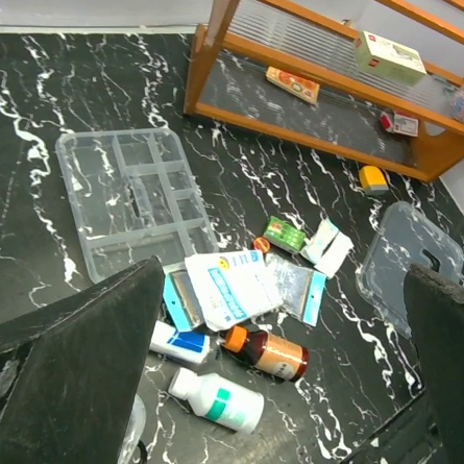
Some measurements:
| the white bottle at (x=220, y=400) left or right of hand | Left. |
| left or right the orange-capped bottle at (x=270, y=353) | Left. |
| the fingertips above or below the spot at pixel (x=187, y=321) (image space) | Above. |
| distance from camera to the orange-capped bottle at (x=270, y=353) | 47.6 centimeters. |
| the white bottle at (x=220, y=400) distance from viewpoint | 42.6 centimeters. |
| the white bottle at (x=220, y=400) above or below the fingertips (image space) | Below. |
